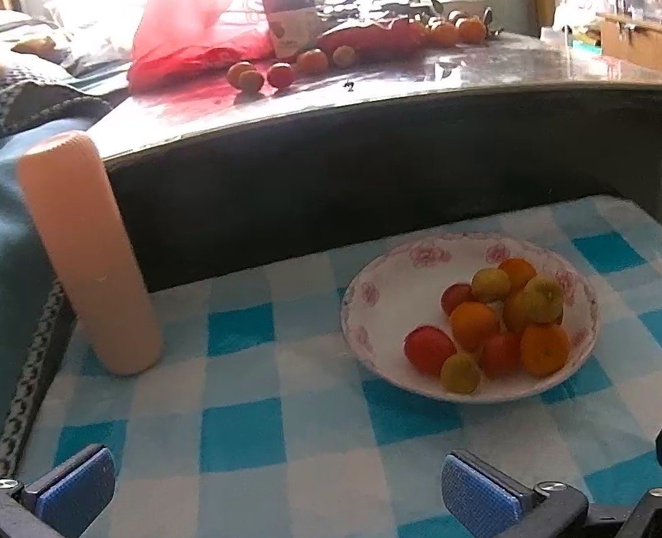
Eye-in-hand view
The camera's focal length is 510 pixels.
nearer item, the surface at (207, 77) vs the surface at (643, 388)	the surface at (643, 388)
nearer item, the surface at (419, 442) vs the surface at (117, 334)	the surface at (419, 442)
nearer item, the surface at (500, 267) vs the surface at (346, 223)	the surface at (500, 267)
the surface at (81, 37) to the surface at (117, 334) straight line	1748 mm
the surface at (81, 37) camera distance	1613 mm
